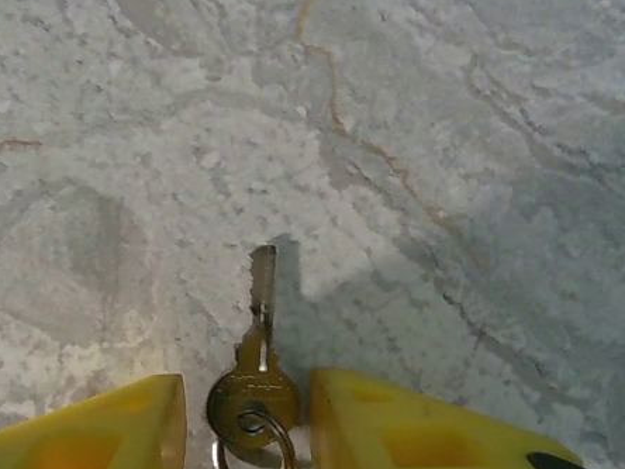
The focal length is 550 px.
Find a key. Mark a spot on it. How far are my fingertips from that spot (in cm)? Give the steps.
Where the fingertips would meet: at (250, 399), depth ≈ 9.3 cm
Key: at (256, 383), depth ≈ 9.2 cm
Ahead = object depth − fingertip depth = 9.2 − 9.3 = -0.1 cm
Right of the fingertips ≈ 0.1 cm
Down from the fingertips ≈ -0.3 cm
Distance = √(ahead² + right² + down²) = √((-0.1)² + 0.1² + (-0.3)²) = 0.3 cm
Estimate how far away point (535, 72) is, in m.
0.09
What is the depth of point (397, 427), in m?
0.07
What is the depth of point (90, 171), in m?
0.10
